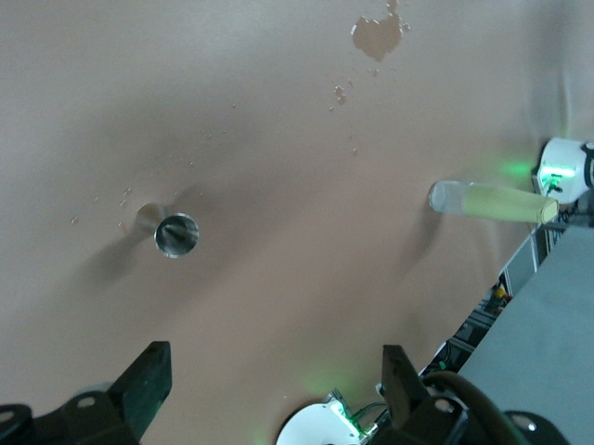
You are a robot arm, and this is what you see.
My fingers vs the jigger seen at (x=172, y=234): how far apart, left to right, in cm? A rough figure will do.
For the jigger seen at (x=172, y=234): 13 cm left.
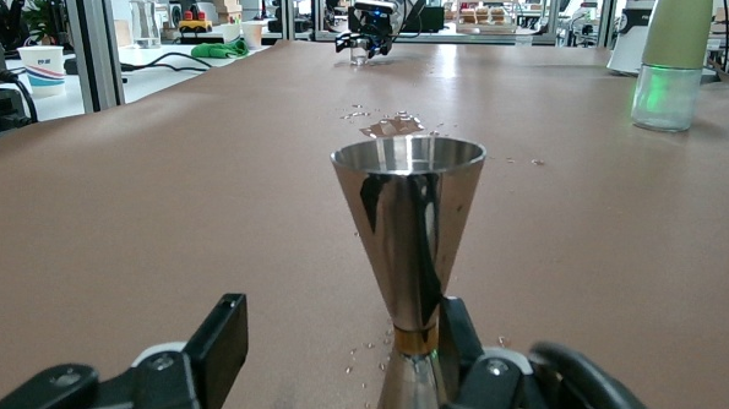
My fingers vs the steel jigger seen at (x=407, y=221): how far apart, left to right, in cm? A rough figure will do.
For the steel jigger seen at (x=407, y=221): 2 cm right.
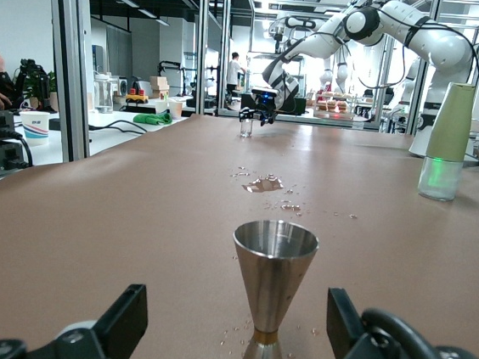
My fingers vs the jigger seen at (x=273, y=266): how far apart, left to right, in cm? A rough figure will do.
For the jigger seen at (x=273, y=266): 2 cm right.
